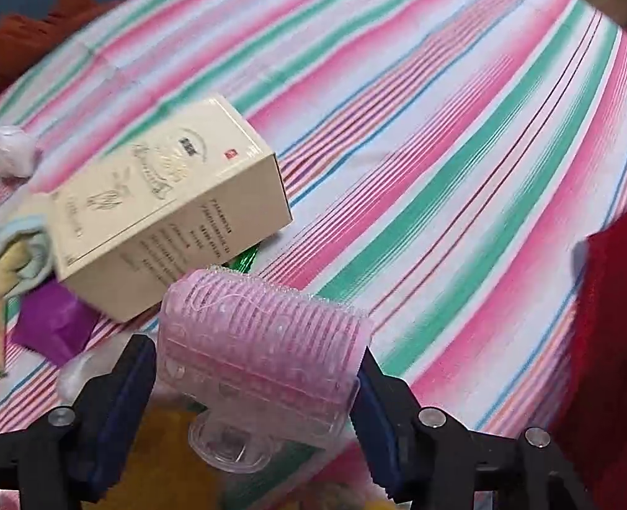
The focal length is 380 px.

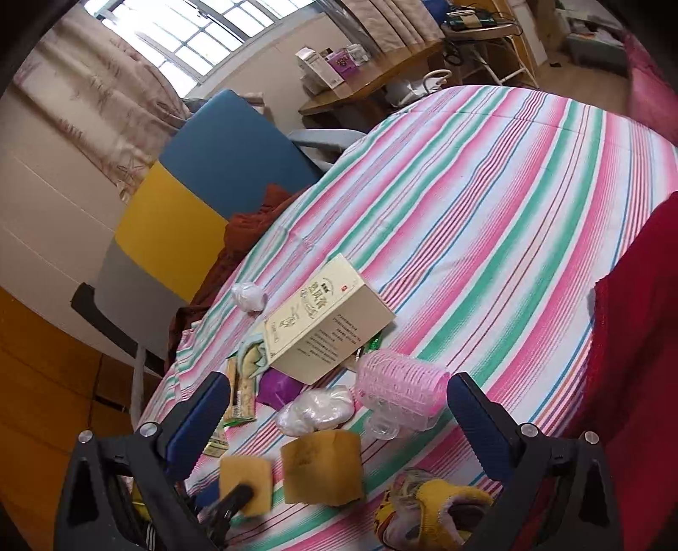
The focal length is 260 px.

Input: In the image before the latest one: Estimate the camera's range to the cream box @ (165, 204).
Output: I'd estimate 13.1 centimeters.
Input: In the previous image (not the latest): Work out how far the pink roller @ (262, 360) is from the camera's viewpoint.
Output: Approximately 10.5 centimeters.
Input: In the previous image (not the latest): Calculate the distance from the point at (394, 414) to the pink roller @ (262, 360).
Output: I'd say 4.1 centimeters.
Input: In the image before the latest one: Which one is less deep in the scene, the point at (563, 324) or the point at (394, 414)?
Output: The point at (394, 414) is closest.
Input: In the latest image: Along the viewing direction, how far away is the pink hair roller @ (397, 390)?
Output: Roughly 16.2 centimeters from the viewpoint.
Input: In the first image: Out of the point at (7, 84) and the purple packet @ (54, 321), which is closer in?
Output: The purple packet @ (54, 321) is in front.
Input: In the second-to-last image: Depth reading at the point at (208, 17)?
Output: Close to 28.4 centimeters.
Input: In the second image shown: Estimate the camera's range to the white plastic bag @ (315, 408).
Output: 19.4 centimeters, roughly.
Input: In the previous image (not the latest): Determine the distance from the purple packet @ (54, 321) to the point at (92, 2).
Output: About 61.8 centimeters.
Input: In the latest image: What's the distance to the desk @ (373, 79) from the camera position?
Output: 59.5 centimeters.
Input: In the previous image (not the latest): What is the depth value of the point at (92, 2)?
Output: 47.2 centimeters.
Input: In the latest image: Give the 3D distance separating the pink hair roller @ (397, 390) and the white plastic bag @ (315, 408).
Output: Just about 7.1 centimeters.
